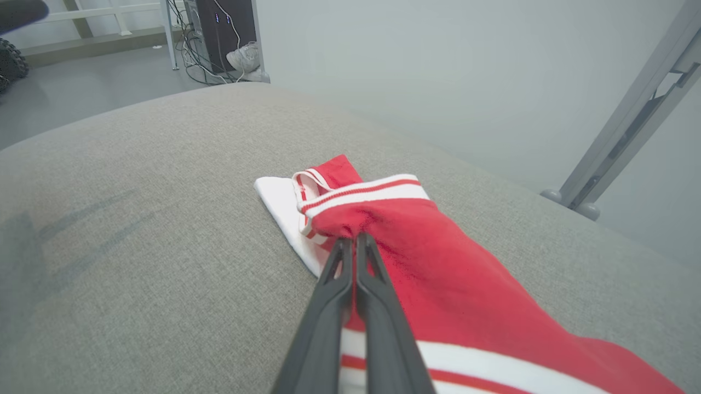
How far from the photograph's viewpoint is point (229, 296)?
7.25 inches

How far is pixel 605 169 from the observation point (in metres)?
0.48

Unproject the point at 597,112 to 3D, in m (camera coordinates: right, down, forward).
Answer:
(0.424, -0.182, 0.444)

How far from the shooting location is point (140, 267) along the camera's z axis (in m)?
0.20

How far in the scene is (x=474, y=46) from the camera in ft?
1.70

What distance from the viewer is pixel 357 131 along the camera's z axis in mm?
392

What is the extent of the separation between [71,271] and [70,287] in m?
0.01

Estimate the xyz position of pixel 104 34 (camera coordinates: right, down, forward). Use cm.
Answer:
(-193.8, -146.1, 202.3)

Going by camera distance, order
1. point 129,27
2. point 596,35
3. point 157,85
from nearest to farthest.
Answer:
1. point 596,35
2. point 157,85
3. point 129,27

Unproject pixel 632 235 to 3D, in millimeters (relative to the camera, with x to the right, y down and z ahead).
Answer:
(544, 33, 497)

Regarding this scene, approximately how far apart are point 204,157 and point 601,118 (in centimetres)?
62.1

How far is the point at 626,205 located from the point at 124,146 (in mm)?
808

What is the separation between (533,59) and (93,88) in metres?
2.12

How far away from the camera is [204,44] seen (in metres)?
1.53

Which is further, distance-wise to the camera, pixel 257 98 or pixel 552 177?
pixel 552 177

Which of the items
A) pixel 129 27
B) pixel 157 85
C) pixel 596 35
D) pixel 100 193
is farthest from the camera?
pixel 129 27

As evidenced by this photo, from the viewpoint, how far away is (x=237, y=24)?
145.4cm

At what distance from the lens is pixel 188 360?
157 mm

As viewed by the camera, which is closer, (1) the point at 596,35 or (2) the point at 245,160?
(2) the point at 245,160

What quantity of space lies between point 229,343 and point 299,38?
2.872 feet

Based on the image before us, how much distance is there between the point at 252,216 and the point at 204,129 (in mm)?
196

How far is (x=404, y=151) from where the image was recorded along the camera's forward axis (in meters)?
0.36

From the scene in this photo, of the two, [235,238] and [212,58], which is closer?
[235,238]
